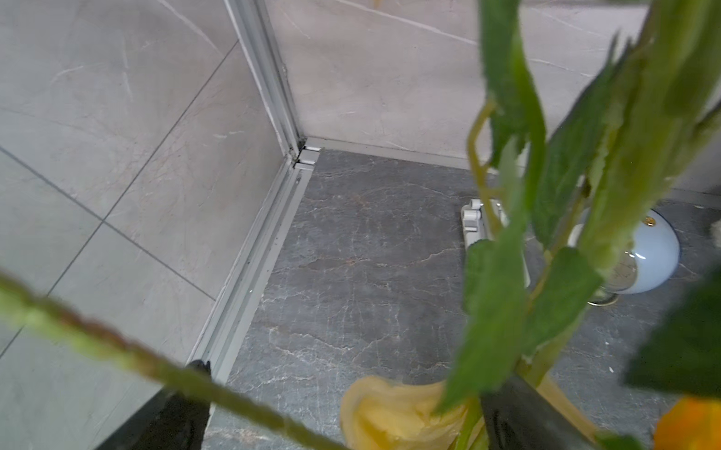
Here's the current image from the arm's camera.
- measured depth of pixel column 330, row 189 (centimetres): 47.5
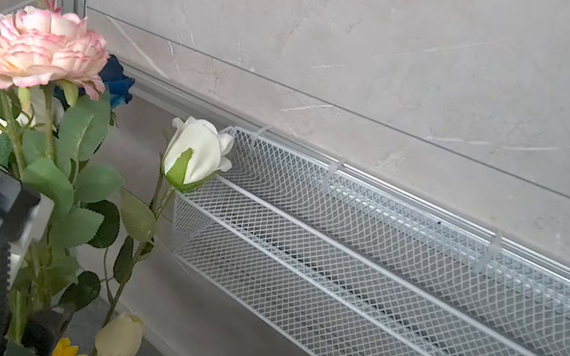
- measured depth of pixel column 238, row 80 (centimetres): 52.6
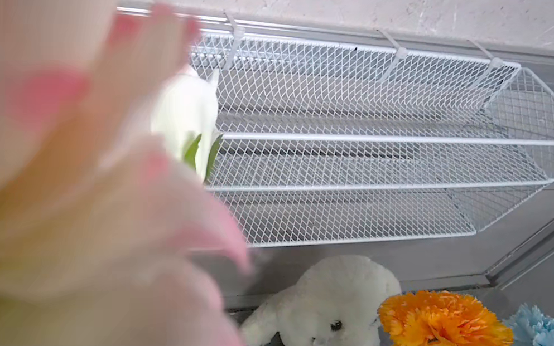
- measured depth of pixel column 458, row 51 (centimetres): 42.2
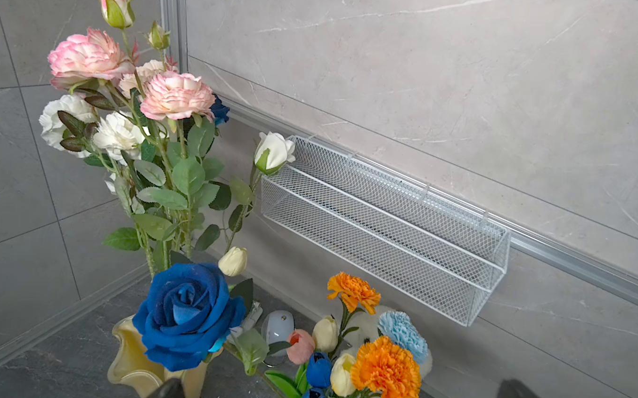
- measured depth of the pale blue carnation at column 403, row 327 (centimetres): 37.7
